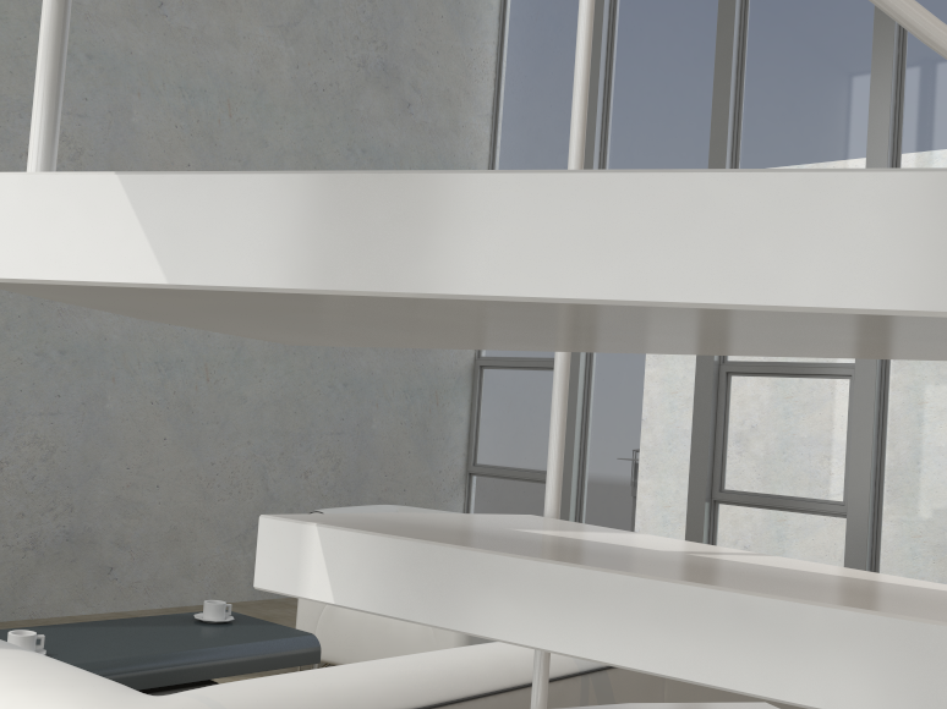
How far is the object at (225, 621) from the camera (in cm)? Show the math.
Edge pixels: (193, 617), (234, 619)
Actual size ≈ 13.7 cm
Size in pixels = √((234 - 193)² + (619 - 617)²) = 41 px
Focal length ≈ 1090 px
Distance from the camera = focal length × actual size / size in pixels = 1090 × 13.7 / 41 = 364.2 cm
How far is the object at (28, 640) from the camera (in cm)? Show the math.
Edge pixels: (7, 635), (44, 644)
Actual size ≈ 10.2 cm
Size in pixels = √((44 - 7)² + (644 - 635)²) = 38 px
Distance from the camera = focal length × actual size / size in pixels = 1090 × 10.2 / 38 = 292.6 cm
